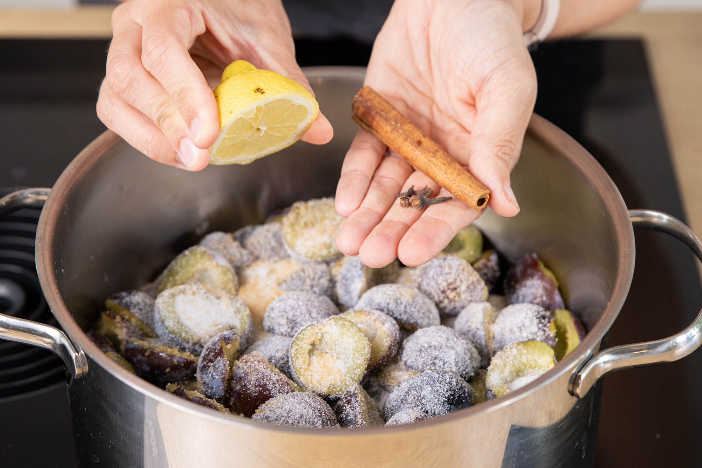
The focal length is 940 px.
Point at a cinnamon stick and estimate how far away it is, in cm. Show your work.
Position in the image: (417, 146)
Endpoints: (354, 96), (486, 204)
Span in pixels = sqrt((486 - 354)^2 + (204 - 96)^2) = 171 px
Real span: about 8.2 cm
Distance from the camera = focal length * real span / span in pixels = 940 * 8.2 / 171 = 45.1 cm
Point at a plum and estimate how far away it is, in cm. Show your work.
Position in the image: (199, 317)
Endpoints: (155, 314), (252, 322)
Span in pixels = sqrt((252 - 155)^2 + (322 - 314)^2) = 97 px
Real span: about 4.5 cm
Distance from the camera = focal length * real span / span in pixels = 940 * 4.5 / 97 = 43.6 cm
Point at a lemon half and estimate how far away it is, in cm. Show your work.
Position in the image: (259, 114)
Endpoints: (210, 149), (300, 84)
Span in pixels = sqrt((300 - 210)^2 + (149 - 84)^2) = 111 px
Real span: about 4.7 cm
Distance from the camera = focal length * real span / span in pixels = 940 * 4.7 / 111 = 39.8 cm
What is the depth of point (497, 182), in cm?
41.7
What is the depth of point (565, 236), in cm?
46.2
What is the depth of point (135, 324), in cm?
44.9
